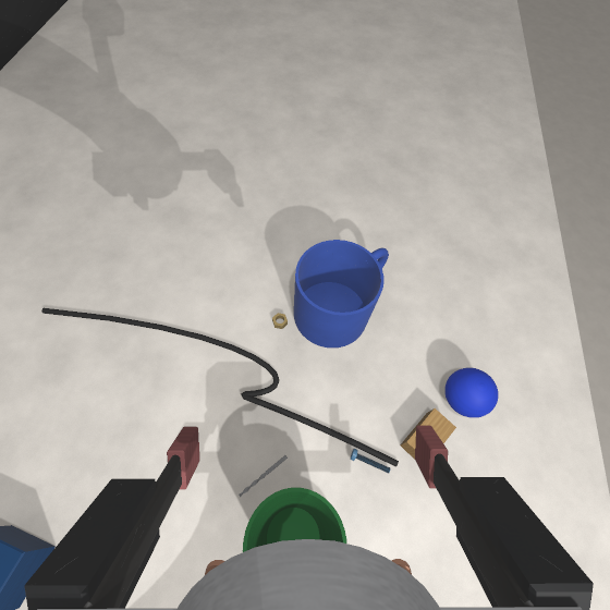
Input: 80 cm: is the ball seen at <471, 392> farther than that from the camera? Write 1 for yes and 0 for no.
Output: 0
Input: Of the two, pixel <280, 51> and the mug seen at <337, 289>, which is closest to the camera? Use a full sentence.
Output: For pixel <280, 51> versus the mug seen at <337, 289>, closer to the camera is the mug seen at <337, 289>.
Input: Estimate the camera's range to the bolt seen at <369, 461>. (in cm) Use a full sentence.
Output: The bolt seen at <369, 461> appears at a camera distance of 37.2 cm.
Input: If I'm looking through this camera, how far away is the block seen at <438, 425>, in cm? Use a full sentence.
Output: The camera sees the block seen at <438, 425> at a depth of 37.5 cm.
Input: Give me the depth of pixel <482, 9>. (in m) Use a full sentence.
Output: The distance between the lens and pixel <482, 9> is 0.825 m.
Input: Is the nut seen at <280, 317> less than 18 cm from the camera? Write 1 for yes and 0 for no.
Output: 0
